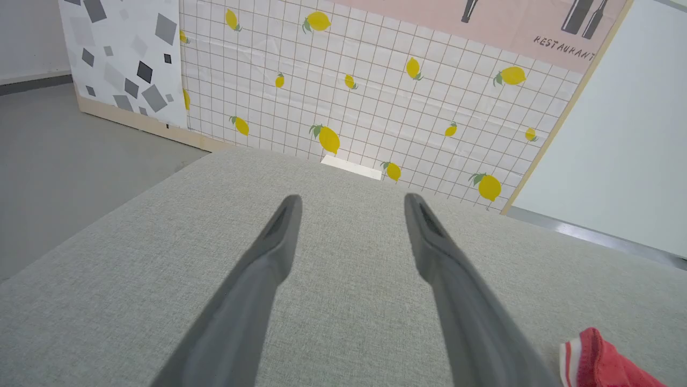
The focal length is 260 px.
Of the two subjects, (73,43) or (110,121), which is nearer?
(73,43)

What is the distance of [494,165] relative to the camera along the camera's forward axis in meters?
0.888

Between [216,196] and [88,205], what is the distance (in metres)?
0.768

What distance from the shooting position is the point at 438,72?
0.791 metres

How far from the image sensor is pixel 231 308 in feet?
0.231

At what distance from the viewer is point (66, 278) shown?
203mm

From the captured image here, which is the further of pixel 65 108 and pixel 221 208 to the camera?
pixel 65 108

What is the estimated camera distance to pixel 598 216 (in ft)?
3.555

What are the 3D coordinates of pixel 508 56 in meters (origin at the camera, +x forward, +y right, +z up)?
(0.736, 0.474, 0.367)

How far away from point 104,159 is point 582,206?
6.292ft

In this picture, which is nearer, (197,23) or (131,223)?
(131,223)

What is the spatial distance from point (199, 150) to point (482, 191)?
113.1 centimetres

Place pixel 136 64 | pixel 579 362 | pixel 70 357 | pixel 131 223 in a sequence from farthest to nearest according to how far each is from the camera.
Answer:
pixel 136 64 → pixel 131 223 → pixel 579 362 → pixel 70 357

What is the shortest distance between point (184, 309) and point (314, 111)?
807 millimetres

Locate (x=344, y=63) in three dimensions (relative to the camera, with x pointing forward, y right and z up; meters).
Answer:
(0.827, 0.005, 0.383)

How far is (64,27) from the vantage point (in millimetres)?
911

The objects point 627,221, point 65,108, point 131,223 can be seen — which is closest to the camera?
point 131,223

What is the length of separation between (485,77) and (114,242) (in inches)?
35.95

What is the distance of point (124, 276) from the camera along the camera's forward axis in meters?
0.212

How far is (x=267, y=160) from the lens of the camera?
435 mm

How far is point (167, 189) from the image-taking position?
0.328m

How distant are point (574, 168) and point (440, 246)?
1.293 meters

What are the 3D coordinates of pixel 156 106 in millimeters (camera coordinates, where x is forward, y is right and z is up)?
(1040, -754, 318)
